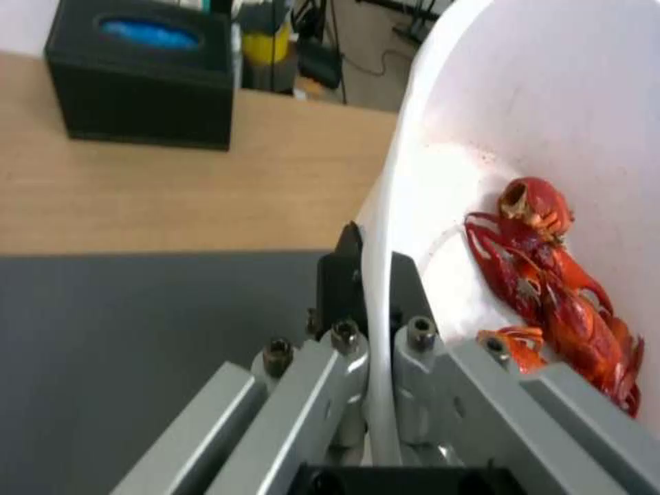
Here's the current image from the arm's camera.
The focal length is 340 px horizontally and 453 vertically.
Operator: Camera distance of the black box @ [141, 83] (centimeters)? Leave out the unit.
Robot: 40.0
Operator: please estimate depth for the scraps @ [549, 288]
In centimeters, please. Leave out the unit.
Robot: 19.4
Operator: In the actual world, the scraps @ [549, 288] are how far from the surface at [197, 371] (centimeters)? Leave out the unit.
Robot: 32.3
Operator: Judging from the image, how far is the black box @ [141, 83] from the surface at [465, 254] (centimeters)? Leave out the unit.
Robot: 39.7
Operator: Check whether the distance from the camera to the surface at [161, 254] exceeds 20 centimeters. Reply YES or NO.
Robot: YES
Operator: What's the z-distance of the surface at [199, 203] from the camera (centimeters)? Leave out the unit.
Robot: 44.9
